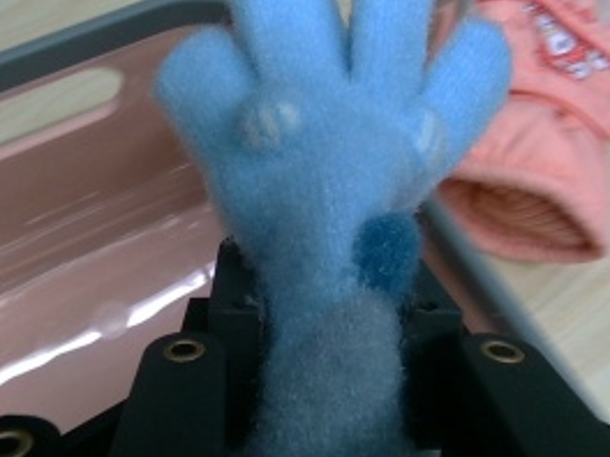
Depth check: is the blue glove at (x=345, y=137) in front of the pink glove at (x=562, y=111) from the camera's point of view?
yes
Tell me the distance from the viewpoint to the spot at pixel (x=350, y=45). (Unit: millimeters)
97
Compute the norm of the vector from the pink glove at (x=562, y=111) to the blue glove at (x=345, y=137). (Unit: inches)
6.5
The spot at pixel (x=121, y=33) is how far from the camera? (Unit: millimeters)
151
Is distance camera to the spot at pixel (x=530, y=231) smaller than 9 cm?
no
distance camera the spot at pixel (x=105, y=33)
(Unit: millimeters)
148
